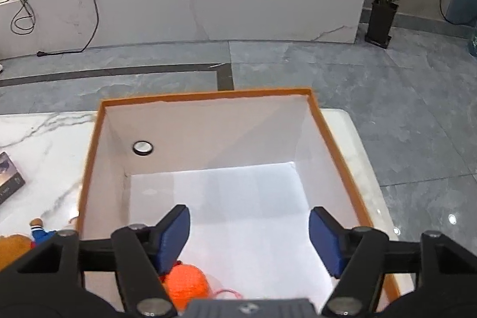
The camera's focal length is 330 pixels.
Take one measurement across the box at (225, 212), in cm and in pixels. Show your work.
Real size ≈ 19.7 cm
Endpoints: (214, 289), (243, 90)
Apparent size = √((243 − 214)² + (289 − 90)²) = 201 px
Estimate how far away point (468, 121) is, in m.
1.17
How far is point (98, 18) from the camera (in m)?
1.27
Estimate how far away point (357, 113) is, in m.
1.14
